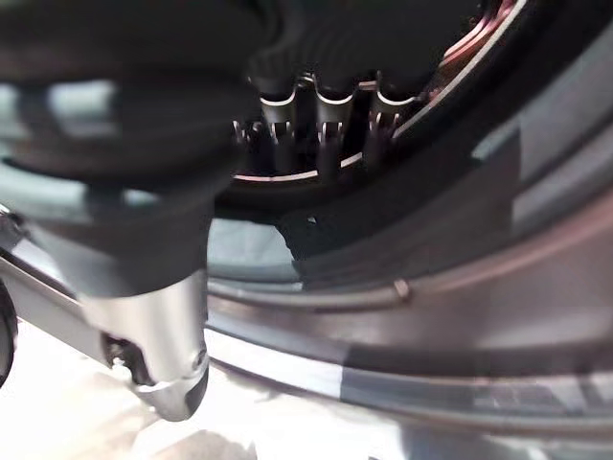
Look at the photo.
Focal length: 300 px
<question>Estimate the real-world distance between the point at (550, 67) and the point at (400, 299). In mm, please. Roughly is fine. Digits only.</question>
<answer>89</answer>
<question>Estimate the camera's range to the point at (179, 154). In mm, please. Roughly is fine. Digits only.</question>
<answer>53</answer>
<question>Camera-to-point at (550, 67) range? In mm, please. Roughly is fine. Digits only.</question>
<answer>93</answer>
